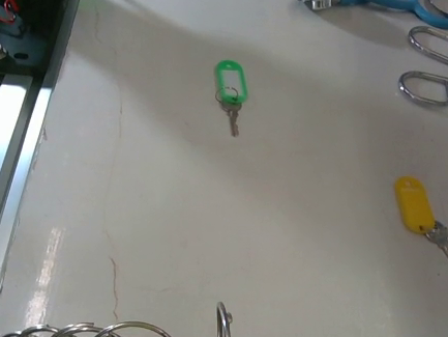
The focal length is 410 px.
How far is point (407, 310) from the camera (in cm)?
25.9
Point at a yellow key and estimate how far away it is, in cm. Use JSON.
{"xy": [411, 192], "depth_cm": 29.7}
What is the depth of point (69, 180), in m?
0.277
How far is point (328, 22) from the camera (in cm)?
38.1
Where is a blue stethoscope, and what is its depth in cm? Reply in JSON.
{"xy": [441, 21], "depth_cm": 39.2}
